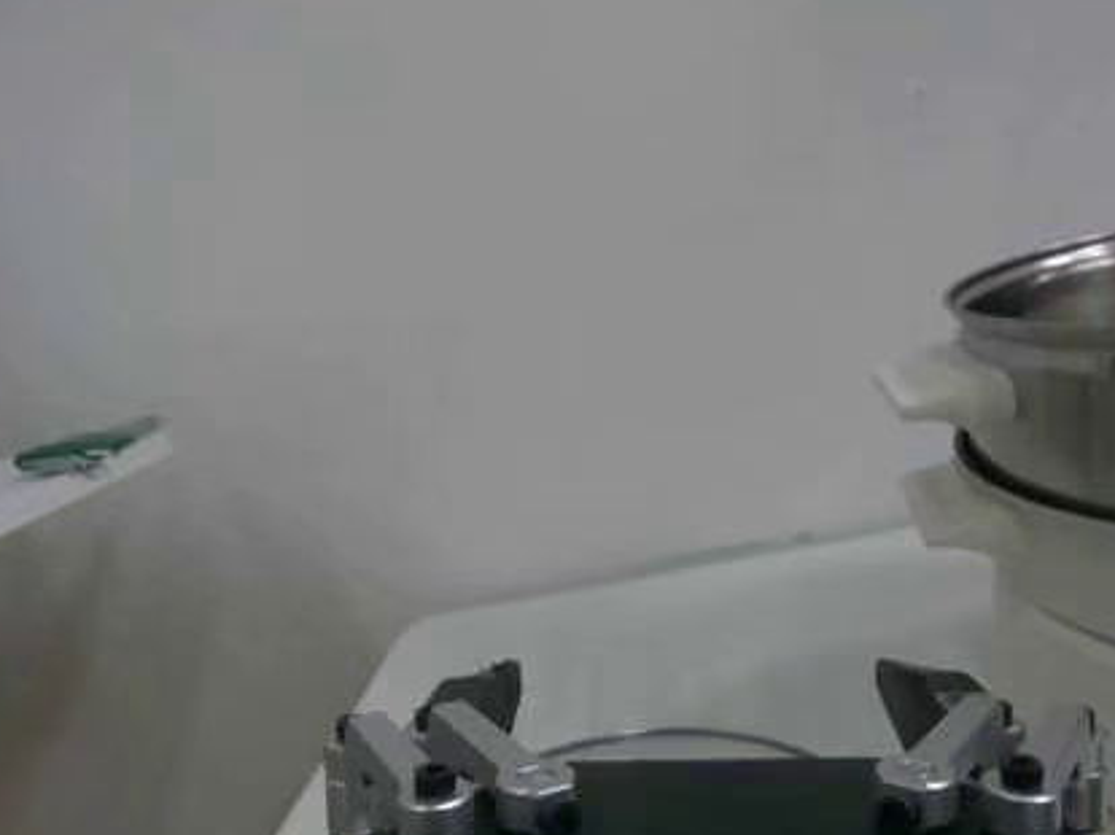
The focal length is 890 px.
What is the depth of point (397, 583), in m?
0.75
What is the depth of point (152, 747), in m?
0.80
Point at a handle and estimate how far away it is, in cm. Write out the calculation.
Position in the image: (943, 386)
Opposite edges: (879, 385), (1011, 385)
Span in pixels = 1011 - 879 = 132 px
Actual span ≈ 5.7 cm
Distance from the camera = focal length · actual span / span in pixels = 890 · 5.7 / 132 = 38.4 cm
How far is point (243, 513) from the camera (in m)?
0.73
